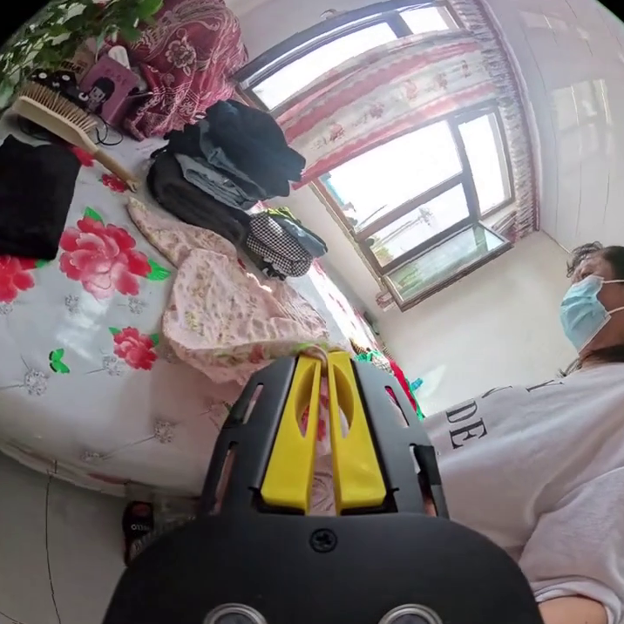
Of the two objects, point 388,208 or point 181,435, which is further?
point 388,208

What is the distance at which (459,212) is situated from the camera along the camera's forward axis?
2.365 meters

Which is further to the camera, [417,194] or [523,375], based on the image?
[417,194]

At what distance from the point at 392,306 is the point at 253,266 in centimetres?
214.5

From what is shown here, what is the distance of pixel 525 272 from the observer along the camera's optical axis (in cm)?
208.7

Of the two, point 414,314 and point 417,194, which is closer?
point 417,194

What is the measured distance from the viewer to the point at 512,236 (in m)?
2.262

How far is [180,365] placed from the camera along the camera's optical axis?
0.384m

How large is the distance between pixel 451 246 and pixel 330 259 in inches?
57.14

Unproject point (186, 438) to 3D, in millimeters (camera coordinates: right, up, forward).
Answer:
(-189, -177, 302)

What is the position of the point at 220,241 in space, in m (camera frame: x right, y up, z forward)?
(-0.294, 0.233, 0.764)

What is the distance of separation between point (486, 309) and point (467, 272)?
447 millimetres

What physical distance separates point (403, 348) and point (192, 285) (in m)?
2.444

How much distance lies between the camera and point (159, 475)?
9.90 inches

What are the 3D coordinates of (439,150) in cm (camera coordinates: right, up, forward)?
(113.1, 155.1, 185.5)

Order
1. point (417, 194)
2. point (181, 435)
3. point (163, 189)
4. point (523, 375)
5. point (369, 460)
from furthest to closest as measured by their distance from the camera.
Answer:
point (417, 194)
point (523, 375)
point (163, 189)
point (181, 435)
point (369, 460)

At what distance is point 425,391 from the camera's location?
2.170 m

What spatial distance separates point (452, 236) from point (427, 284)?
26.00 inches

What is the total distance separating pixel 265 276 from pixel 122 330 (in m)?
0.673

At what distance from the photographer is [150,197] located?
22.36 inches

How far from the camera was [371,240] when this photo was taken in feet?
8.428

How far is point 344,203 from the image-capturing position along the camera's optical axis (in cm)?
222.7

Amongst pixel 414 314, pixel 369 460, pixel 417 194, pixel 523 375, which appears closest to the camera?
pixel 369 460
